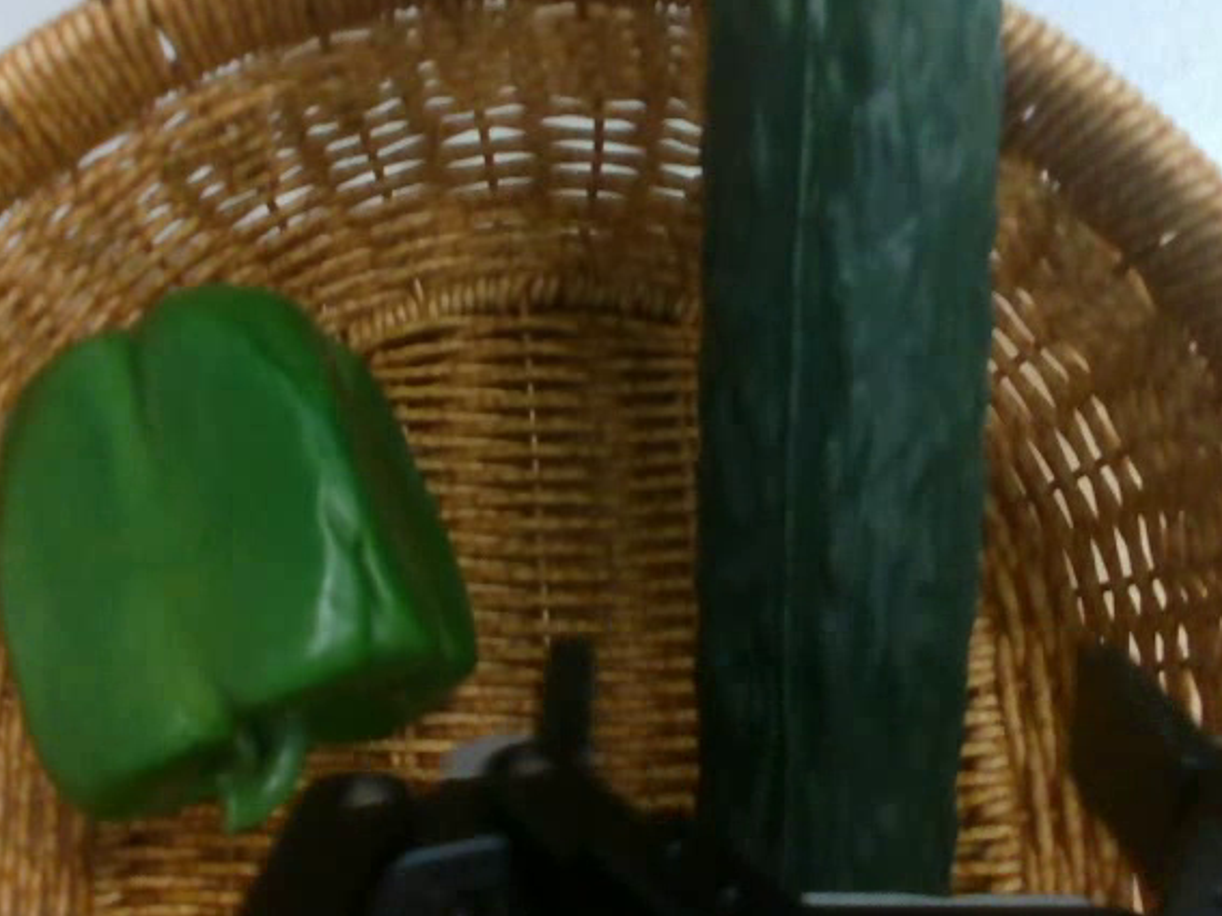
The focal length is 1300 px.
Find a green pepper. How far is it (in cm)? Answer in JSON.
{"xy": [212, 548], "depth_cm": 19.8}
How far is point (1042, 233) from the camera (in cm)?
21.2
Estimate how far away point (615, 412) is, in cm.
26.1
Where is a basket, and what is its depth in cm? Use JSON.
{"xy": [526, 156], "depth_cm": 25.8}
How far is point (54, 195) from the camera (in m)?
0.232
